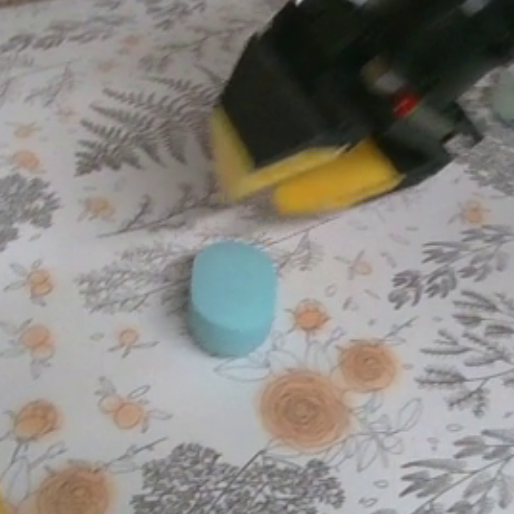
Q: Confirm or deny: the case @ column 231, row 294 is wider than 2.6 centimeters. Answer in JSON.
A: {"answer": true}
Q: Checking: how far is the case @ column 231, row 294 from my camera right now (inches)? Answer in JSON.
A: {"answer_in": 13.7}
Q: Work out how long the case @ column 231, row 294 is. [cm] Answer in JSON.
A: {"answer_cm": 5.9}
